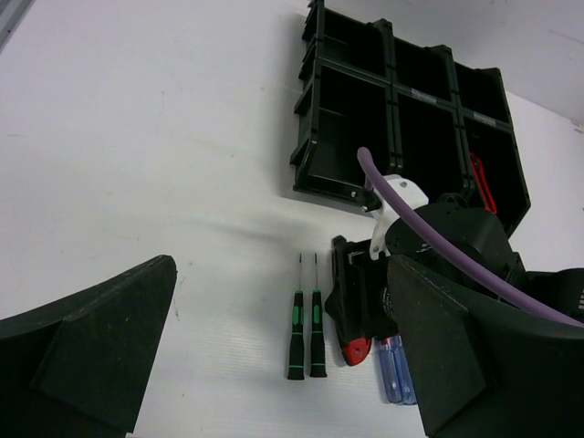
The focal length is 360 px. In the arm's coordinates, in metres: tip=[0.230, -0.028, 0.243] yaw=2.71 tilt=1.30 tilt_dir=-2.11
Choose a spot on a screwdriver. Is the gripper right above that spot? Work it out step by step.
Screwdriver: pixel (317, 339)
Spot straight below the gripper: (205, 329)
Gap right in the image ≈ 0.122 m
Gap up in the image ≈ -0.008 m
Image right, in the arm's axes = (cos(yaw), sin(yaw)) = (cos(2.71), sin(2.71)) = (-0.908, 0.418)
Image up, in the arm's axes = (-sin(yaw), cos(yaw)) = (-0.418, -0.908)
Move = gap right × image right + gap up × image up = 0.122 × (-0.908, 0.418) + (-0.008) × (-0.418, -0.908) = (-0.107, 0.058) m
Goal = tip + move = (0.230, -0.028) + (-0.107, 0.058) = (0.123, 0.030) m
Length of the move = √((-0.107)² + 0.058²) = 0.122 m
Lined up (within 0.02 m)? 0.122 ≥ 0.02, so no
